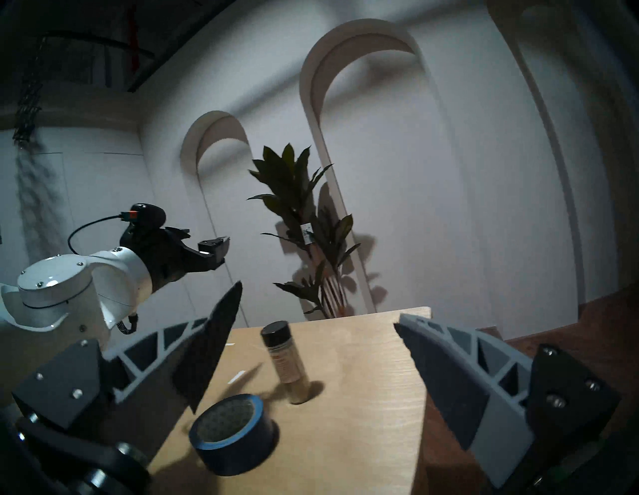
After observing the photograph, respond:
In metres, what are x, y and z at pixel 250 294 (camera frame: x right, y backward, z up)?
(-0.621, -2.268, -0.440)

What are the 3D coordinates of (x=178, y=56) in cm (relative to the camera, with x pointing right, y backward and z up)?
(-127.0, -189.1, 177.2)

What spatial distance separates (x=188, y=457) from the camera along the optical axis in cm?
27.2

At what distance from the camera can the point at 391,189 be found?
1.62 m

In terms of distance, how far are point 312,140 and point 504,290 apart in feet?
4.93

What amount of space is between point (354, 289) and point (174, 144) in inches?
79.53

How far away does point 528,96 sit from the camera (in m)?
1.04

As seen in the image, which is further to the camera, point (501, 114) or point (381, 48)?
point (381, 48)

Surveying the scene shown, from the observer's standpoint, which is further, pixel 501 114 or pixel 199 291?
pixel 199 291

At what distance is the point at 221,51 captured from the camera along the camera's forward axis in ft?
5.63

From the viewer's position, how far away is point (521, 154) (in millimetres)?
1129

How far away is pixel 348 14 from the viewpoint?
131.7cm

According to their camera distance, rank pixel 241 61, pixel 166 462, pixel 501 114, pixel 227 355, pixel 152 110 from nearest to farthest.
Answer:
pixel 166 462 < pixel 227 355 < pixel 501 114 < pixel 241 61 < pixel 152 110

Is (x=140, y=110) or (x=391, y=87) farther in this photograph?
(x=140, y=110)

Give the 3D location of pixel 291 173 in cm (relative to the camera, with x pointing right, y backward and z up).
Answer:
(-14.5, -139.4, 43.4)

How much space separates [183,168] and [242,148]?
0.60 metres

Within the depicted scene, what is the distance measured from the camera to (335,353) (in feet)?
1.48

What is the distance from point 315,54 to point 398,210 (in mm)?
1220

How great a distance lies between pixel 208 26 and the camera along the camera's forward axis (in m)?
1.72

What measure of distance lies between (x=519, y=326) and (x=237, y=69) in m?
2.62

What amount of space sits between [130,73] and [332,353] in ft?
13.69

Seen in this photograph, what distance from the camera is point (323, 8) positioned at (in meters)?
1.36

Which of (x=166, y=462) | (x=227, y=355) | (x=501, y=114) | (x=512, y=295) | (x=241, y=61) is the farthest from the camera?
(x=241, y=61)
